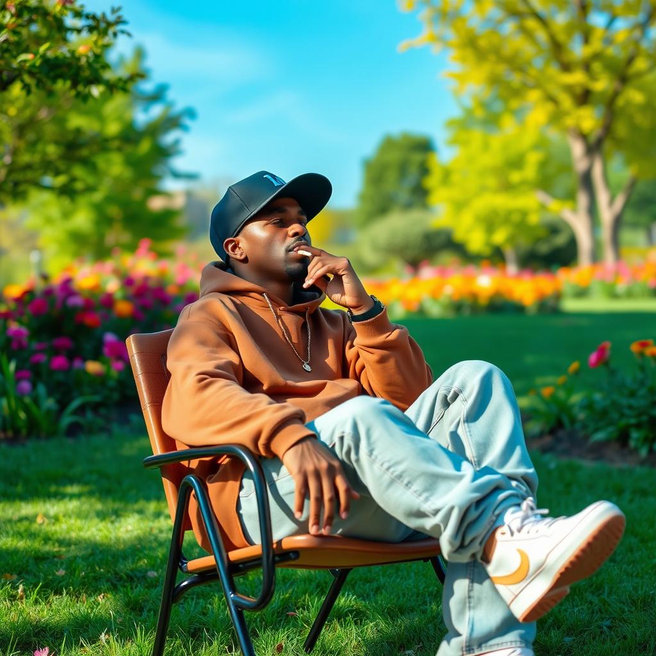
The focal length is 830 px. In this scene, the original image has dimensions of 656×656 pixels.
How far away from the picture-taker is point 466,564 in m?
1.88

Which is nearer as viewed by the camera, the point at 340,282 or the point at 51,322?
the point at 340,282

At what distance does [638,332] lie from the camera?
32.4 feet

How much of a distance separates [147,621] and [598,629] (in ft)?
4.70

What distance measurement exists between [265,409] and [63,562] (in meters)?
1.69

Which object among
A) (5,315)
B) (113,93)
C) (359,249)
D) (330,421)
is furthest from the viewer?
(359,249)

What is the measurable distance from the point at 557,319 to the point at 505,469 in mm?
10040

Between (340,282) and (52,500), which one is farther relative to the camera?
(52,500)

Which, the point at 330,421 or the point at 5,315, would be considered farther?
the point at 5,315

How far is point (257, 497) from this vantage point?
1882 millimetres

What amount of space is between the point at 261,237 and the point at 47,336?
14.9 feet

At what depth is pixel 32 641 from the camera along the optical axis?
2545mm

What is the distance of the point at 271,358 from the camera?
250cm

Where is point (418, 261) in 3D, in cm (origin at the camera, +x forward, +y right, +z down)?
(3484, 379, -280)

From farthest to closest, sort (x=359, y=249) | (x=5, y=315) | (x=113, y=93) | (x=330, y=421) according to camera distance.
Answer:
(x=359, y=249)
(x=5, y=315)
(x=113, y=93)
(x=330, y=421)

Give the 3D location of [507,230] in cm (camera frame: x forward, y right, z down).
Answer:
(2788, 600, -326)

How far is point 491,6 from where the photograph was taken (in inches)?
731

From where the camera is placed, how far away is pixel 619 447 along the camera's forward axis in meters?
5.05

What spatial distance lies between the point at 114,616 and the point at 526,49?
1919cm

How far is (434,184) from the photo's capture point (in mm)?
29922

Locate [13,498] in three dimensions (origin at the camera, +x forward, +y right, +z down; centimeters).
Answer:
(413, -156, 85)

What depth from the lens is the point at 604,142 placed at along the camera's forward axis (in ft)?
70.8

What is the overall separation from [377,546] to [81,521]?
2.25 meters
